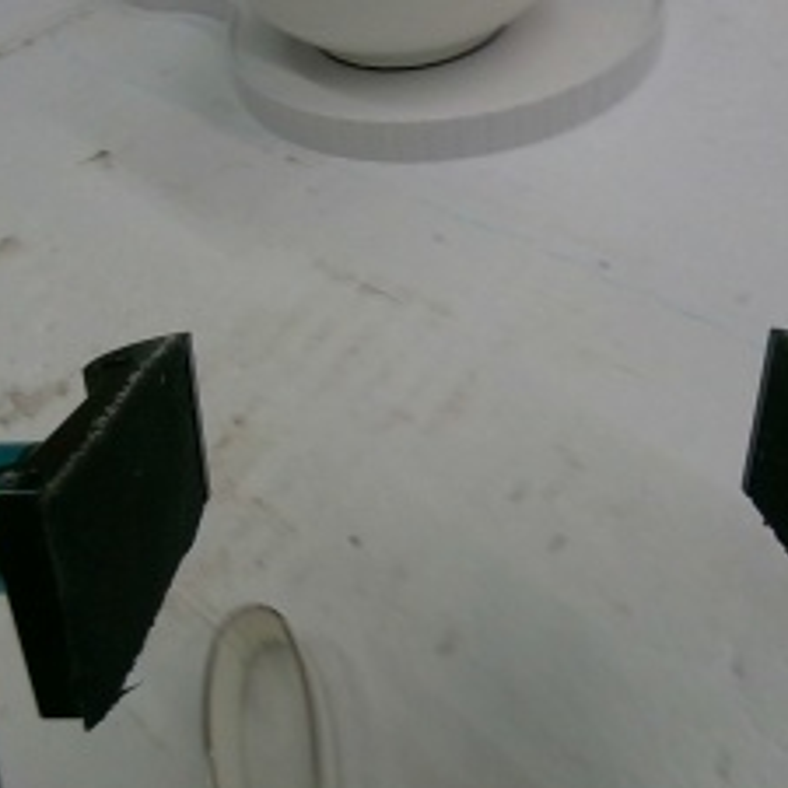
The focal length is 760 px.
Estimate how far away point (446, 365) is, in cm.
19.7
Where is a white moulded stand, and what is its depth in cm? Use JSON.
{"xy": [495, 99], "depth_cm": 24.6}
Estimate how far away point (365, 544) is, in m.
0.169
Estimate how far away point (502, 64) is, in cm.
25.8
